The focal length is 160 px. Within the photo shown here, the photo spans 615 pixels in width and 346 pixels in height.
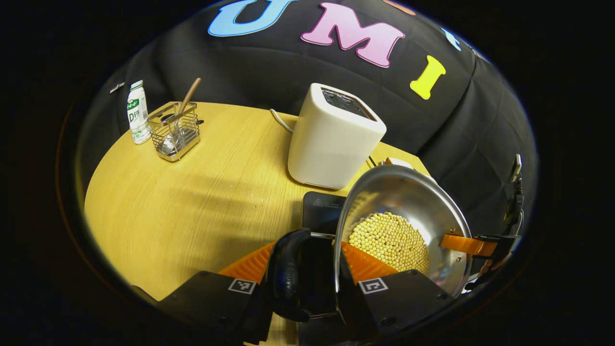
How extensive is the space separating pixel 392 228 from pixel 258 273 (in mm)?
209

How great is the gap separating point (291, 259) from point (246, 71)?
65.5 centimetres

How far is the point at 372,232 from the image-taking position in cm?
19.4

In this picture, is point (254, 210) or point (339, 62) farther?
point (339, 62)

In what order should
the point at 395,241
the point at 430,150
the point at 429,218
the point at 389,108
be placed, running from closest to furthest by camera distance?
1. the point at 395,241
2. the point at 429,218
3. the point at 389,108
4. the point at 430,150

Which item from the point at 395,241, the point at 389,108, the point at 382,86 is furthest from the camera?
the point at 389,108

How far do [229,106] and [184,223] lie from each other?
0.467 m

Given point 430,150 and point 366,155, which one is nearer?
point 366,155

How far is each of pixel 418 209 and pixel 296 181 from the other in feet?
0.788

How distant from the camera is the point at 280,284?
7.1cm

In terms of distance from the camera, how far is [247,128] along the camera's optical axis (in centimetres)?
38.1

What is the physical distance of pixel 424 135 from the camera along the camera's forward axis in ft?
2.242

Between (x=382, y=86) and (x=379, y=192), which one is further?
(x=382, y=86)

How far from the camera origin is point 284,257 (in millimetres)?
97

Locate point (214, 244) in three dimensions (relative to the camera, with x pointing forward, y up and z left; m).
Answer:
(0.164, -0.106, 0.134)

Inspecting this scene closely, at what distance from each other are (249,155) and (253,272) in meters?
0.282

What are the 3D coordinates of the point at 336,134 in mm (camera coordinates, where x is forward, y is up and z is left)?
(194, 62, -33)

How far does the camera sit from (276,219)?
230mm

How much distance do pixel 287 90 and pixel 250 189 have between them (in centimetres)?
48.0

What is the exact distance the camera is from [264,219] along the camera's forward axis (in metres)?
0.223

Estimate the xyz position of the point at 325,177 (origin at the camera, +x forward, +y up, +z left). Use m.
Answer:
(0.269, -0.001, -0.025)

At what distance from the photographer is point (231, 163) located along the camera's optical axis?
0.921 ft

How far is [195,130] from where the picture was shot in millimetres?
248
